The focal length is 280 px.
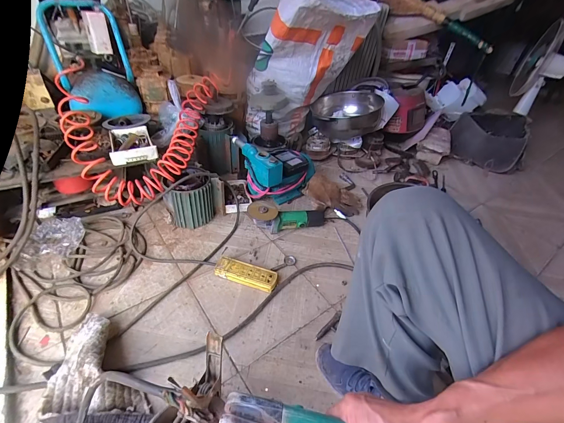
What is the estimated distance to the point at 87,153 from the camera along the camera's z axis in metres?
0.847

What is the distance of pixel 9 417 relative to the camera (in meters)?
0.545

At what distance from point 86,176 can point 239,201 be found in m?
0.473

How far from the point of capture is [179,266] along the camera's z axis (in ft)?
2.765

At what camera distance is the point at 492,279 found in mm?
344

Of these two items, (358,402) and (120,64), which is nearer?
(358,402)

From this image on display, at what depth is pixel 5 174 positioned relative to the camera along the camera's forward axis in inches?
30.66

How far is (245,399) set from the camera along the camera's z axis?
1.109 ft

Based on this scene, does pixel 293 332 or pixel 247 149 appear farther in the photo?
pixel 247 149

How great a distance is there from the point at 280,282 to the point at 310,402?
0.306m

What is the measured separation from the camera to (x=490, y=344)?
338 millimetres

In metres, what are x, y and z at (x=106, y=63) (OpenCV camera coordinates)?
(-0.677, -0.572, 1.101)

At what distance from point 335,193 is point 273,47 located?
61.5 centimetres

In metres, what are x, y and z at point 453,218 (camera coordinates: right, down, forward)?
(0.212, 0.009, 0.349)

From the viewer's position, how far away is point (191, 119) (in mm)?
1040

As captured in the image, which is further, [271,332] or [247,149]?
[247,149]

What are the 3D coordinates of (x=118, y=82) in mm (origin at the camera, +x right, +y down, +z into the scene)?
(-631, -500, 1101)

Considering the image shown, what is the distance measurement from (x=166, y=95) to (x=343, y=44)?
0.794m

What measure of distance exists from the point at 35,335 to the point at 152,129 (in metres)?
0.756

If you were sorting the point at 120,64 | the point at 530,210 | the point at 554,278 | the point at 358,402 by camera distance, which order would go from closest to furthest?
the point at 358,402 → the point at 554,278 → the point at 120,64 → the point at 530,210

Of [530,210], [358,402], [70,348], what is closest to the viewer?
[358,402]

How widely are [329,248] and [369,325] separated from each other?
465 mm

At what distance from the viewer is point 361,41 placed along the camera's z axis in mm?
1269
